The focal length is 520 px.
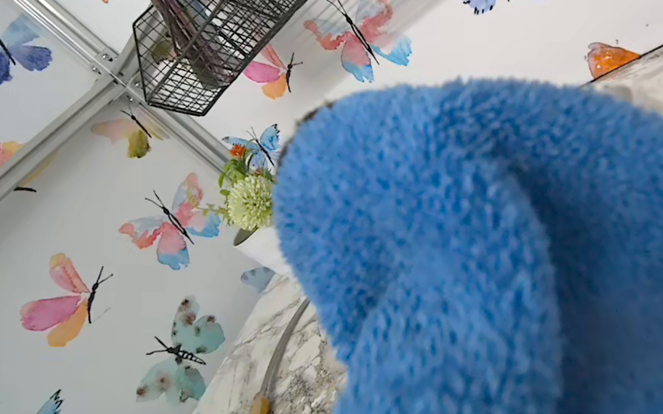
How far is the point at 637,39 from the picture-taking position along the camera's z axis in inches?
18.75

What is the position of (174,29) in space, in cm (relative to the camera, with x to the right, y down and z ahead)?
(-16.4, -18.3, 59.6)

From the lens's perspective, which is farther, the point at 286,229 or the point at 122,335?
the point at 122,335

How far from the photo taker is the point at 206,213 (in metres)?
0.98

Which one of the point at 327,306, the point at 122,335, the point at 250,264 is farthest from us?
the point at 250,264

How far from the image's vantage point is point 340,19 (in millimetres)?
671

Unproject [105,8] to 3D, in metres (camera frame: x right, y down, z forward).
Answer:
(-0.334, -0.288, 0.856)

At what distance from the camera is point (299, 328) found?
28.23 inches

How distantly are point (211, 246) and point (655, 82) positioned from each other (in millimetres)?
761

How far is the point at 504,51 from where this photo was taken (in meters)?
0.57

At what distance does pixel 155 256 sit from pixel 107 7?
0.37 meters

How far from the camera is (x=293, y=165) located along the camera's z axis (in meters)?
0.08

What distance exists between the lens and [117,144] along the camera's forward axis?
93.5cm

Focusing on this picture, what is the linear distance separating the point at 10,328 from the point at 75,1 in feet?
1.47

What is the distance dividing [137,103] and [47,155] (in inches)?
6.39

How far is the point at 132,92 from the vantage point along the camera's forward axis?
0.92 m

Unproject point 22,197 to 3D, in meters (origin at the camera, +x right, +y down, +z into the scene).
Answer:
(-0.424, -0.021, 0.858)

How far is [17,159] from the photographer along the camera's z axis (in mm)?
824

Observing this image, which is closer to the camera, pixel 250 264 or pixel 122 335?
pixel 122 335

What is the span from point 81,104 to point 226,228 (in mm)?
291

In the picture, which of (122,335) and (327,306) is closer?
(327,306)

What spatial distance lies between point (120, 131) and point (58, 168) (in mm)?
101

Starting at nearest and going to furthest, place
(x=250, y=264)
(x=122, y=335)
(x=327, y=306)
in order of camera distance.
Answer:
(x=327, y=306) < (x=122, y=335) < (x=250, y=264)
